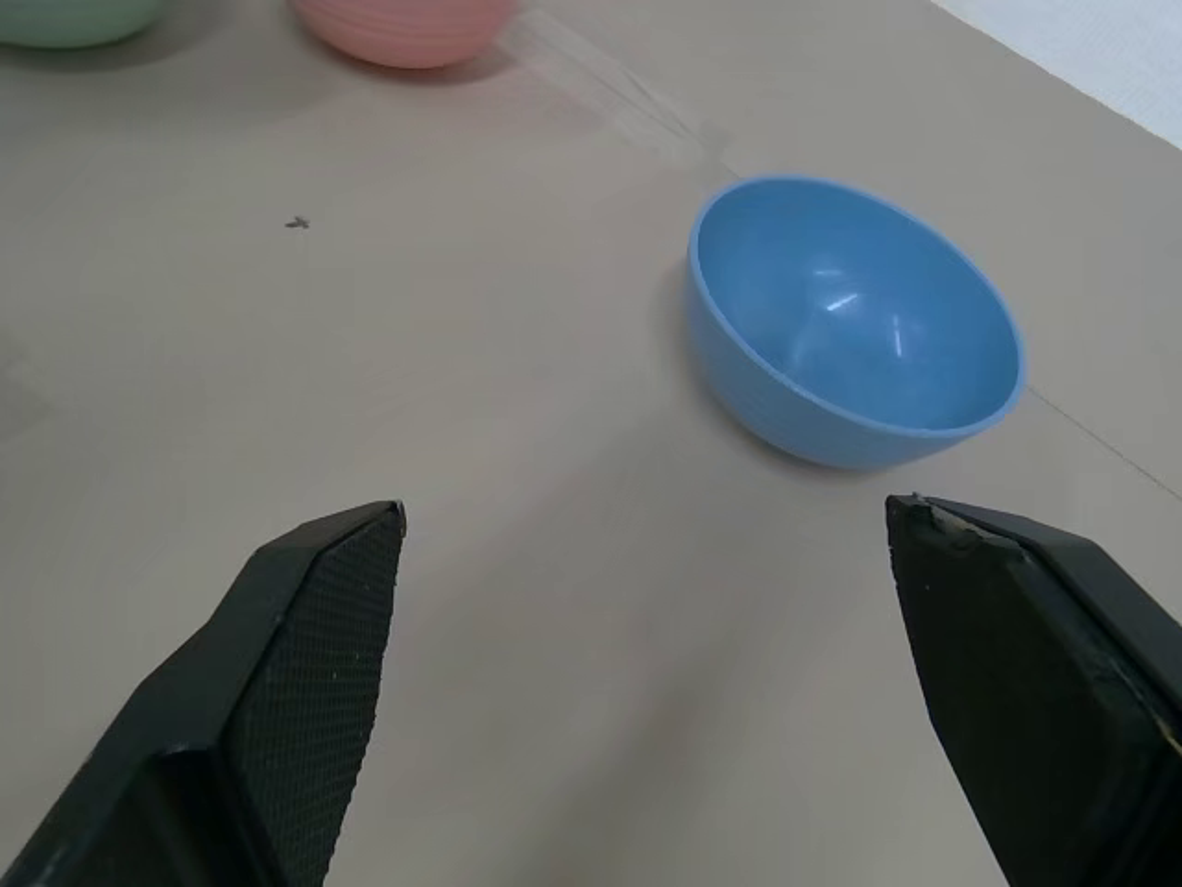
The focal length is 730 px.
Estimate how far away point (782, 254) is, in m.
0.320
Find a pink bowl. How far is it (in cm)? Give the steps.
Position in the image: (383, 32)
Edge pixels: (316, 34), (495, 34)
Size in the image = 495 − 316 = 179 px
Physical size ≈ 8.5 cm
Depth = focal length × physical size / size in the image = 730 × 8.5 / 179 = 34.7 cm
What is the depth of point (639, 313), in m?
0.316
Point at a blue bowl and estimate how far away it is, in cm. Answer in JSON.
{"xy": [852, 337], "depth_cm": 33.0}
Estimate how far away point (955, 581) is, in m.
0.081
